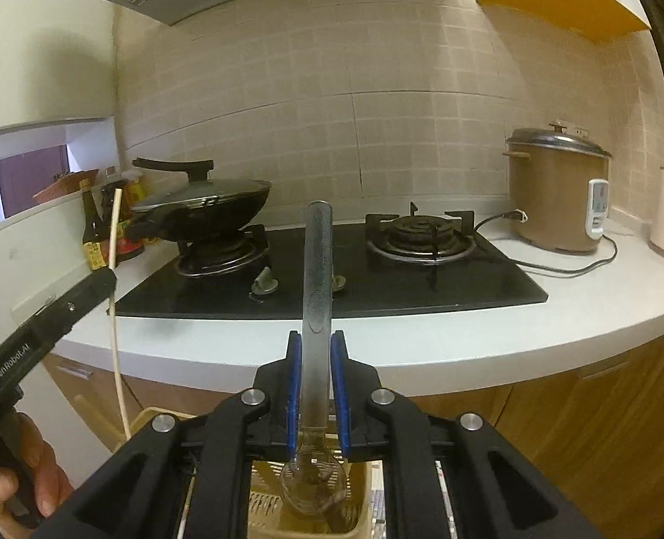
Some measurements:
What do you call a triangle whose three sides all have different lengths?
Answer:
A scalene triangle
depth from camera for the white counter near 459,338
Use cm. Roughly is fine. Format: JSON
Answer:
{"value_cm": 29}
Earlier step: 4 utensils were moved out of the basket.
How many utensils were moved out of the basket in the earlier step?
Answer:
In the earlier step, 4 utensils were moved out of the basket.
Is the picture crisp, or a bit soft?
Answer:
A bit soft and grainy
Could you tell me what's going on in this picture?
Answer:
A black gripper holds the handle of a utensil over a basket in a kitchen, in front of a white counter with a gas stove and pots on it.
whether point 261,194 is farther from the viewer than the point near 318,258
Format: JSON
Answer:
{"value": true}
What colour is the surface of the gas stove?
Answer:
The stove's surface is black.
